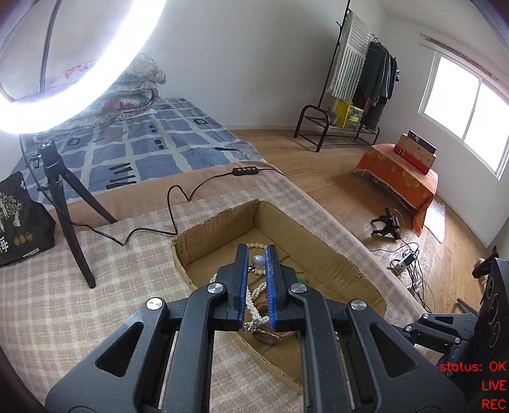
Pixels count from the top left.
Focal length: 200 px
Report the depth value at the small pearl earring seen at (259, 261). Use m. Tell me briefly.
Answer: Close to 0.275m.
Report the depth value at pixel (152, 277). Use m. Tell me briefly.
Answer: I'd estimate 0.231m.
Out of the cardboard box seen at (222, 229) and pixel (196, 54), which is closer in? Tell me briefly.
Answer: The cardboard box seen at (222, 229) is closer to the camera.
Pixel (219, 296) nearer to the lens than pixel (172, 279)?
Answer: Yes.
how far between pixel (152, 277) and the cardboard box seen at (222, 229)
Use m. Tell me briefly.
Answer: Best guess: 0.129m.
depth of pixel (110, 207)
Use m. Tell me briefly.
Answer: Approximately 0.302m.
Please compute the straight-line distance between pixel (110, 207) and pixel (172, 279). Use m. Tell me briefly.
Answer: About 0.199m apart.
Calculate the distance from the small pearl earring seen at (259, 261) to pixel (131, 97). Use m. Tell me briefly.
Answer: I'd say 0.901m.
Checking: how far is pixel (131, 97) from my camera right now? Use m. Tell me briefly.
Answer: It's roughly 0.683m from the lens.
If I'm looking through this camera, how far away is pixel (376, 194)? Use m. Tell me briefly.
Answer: Roughly 1.305m from the viewpoint.
